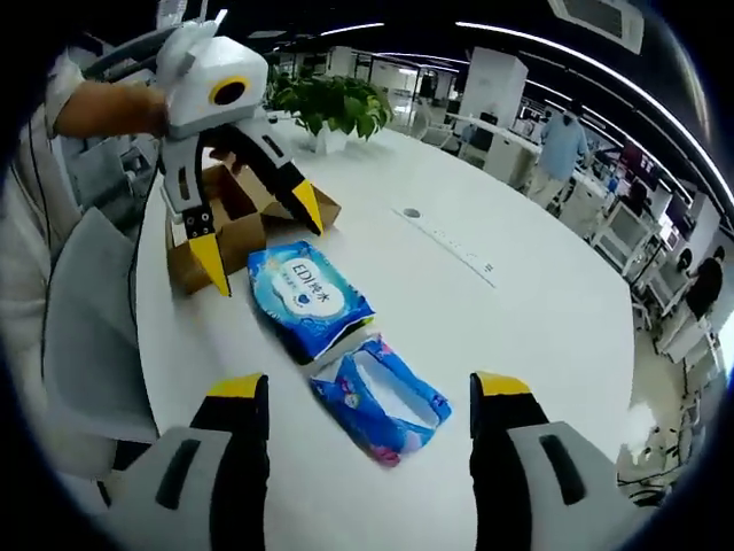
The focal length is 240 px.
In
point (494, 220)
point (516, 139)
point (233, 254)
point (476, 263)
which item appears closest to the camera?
point (233, 254)

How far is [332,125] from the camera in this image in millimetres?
628

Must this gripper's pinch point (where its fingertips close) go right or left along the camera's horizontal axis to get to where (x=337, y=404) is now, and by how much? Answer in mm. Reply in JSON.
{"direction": "left", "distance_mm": 42}

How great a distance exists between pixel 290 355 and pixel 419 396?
0.532 feet

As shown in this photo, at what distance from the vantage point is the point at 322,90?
0.56 metres

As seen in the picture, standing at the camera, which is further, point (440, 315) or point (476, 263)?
point (476, 263)

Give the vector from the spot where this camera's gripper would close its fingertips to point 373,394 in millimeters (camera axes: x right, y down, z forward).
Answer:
(-7, 59, 76)

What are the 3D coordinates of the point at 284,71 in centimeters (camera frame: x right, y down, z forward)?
(-220.5, -528.1, 450.5)

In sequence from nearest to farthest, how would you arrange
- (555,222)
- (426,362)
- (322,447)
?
(322,447)
(426,362)
(555,222)

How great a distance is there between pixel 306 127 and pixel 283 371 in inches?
30.59

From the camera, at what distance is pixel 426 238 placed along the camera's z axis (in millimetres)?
477

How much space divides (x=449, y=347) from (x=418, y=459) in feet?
0.52

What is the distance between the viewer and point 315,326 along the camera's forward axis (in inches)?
10.45

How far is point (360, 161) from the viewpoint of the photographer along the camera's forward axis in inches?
29.21

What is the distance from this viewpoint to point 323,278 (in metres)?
0.32

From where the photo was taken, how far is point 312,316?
0.28 metres

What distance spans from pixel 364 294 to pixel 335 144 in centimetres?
62.3

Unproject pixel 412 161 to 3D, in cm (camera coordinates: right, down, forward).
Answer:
(16.0, -39.9, 80.8)

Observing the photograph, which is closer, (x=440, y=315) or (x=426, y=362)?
(x=426, y=362)

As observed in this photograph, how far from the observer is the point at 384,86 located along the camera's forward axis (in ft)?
16.30

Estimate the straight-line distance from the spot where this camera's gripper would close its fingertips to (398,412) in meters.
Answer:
0.10

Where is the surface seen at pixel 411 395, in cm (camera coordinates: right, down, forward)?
(4.1, 11.9, 20.7)

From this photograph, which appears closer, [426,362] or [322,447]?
[322,447]

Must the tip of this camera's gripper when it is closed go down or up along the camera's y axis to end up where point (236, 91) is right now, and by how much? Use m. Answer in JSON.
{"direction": "up", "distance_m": 0.175}

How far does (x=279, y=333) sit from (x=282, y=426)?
12.3 cm

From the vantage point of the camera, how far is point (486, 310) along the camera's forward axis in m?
0.36

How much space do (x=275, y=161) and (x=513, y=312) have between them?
16.26 inches
